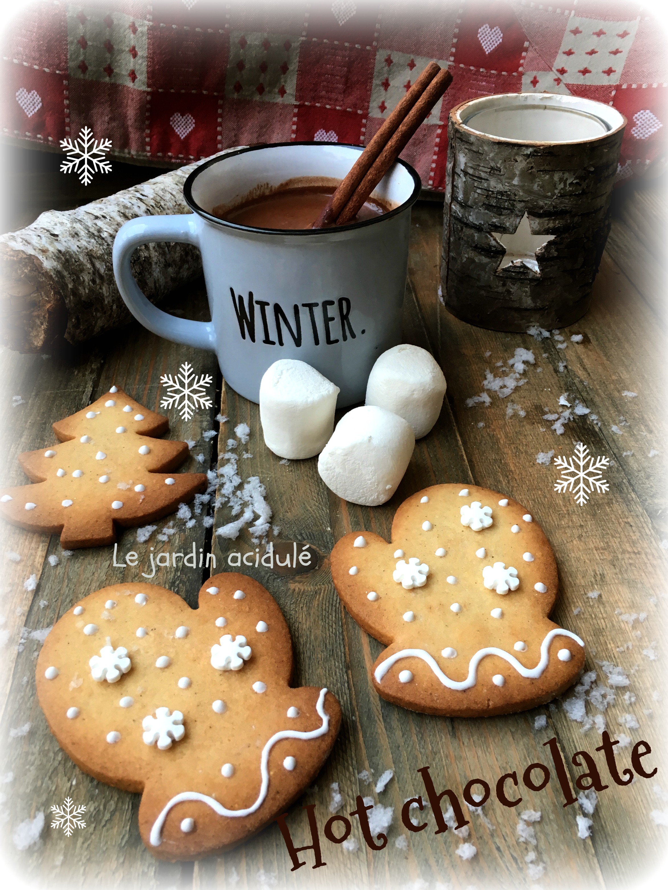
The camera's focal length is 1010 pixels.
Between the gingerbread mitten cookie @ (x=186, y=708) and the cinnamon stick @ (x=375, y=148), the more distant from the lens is the cinnamon stick.
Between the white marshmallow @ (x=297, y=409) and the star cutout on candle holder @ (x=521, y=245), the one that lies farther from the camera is the star cutout on candle holder.
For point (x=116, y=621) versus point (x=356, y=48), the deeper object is point (x=356, y=48).
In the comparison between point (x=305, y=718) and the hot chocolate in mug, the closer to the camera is point (x=305, y=718).
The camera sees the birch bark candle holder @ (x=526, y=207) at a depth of 40.0cm.
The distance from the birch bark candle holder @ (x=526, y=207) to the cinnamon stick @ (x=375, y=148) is 6.8cm.
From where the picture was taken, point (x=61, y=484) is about 35.6cm away.
